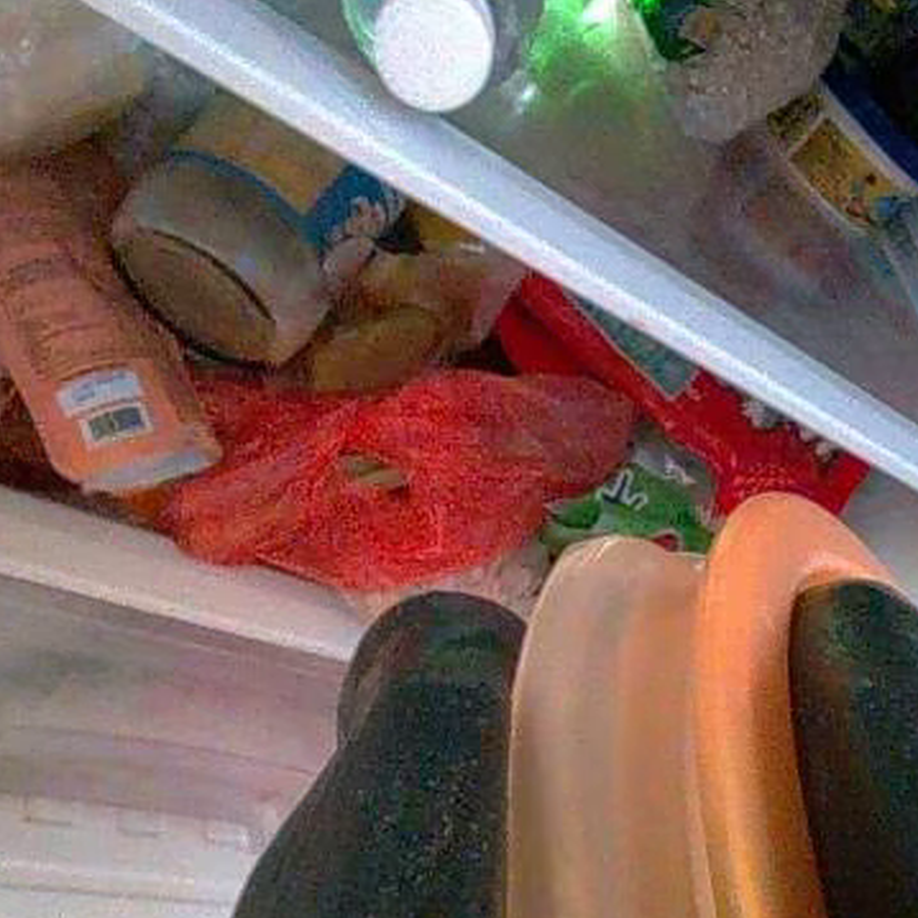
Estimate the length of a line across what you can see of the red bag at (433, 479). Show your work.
Real size ≈ 17.7 cm
Edges: (173, 488), (608, 473)
Apparent size = √((608 - 173)² + (488 - 473)²) = 435 px
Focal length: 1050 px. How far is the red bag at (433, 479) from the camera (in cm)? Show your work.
Depth = focal length × real size / apparent size = 1050 × 17.7 / 435 = 42.7 cm
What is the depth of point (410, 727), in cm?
7.7
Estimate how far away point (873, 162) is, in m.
0.537
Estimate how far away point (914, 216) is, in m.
0.595
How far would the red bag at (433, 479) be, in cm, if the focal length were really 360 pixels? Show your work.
Depth = focal length × real size / apparent size = 360 × 17.7 / 435 = 14.6 cm
